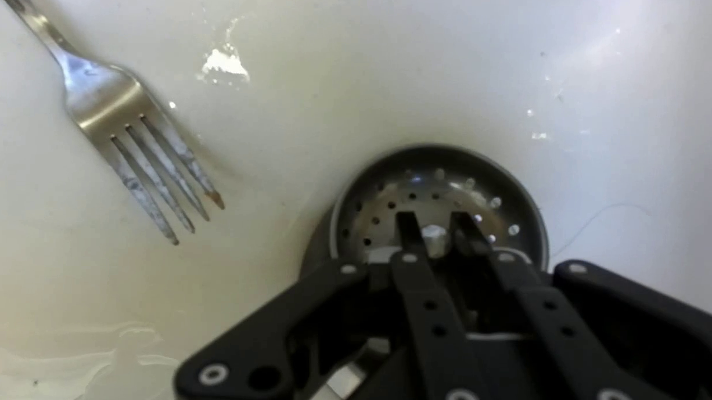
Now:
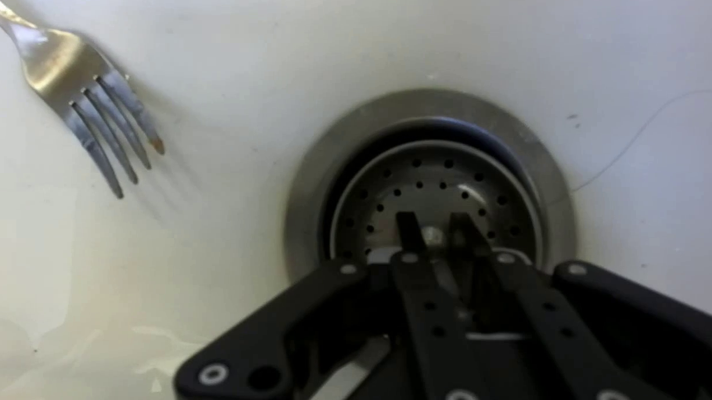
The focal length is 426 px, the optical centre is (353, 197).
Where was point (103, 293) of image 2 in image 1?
[118, 326]
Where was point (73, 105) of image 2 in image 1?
[113, 139]
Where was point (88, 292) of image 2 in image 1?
[103, 325]
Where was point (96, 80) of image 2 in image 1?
[141, 119]
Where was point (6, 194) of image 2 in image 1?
[26, 218]
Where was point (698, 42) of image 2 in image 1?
[623, 165]
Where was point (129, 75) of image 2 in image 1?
[173, 119]
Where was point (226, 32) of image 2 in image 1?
[270, 95]
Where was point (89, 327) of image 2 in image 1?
[99, 360]
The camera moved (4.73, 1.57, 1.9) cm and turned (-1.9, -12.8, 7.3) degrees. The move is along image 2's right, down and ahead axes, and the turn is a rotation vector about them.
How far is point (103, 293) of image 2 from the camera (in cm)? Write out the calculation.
Match in image 1: (118, 326)
Lens distortion: small
Without the rotation = (118, 326) rotated by (1.9, 12.8, -7.3) degrees = (247, 321)
Parallax in x = 247 - 103 = 144 px
Pixels from centre = 247 - 353 = -106 px
Depth = (focal length * move right - pixels from centre * move ahead) / parallax = (426 * 4.73 - (-106) * 1.9) / 144 = (2014.98 - (-201.4)) / 144 = 2216.38 / 144 = 15.4 cm
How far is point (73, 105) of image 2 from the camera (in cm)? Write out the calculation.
Match in image 1: (113, 139)
Lens distortion: small
Without the rotation = (113, 139) rotated by (1.9, 12.8, -7.3) degrees = (220, 153)
Parallax in x = 220 - 73 = 147 px
Pixels from centre = 220 - 353 = -133 px
Depth = (focal length * move right - pixels from centre * move ahead) / parallax = (426 * 4.73 - (-133) * 1.9) / 147 = (2014.98 - (-252.7)) / 147 = 2267.68 / 147 = 15.4 cm
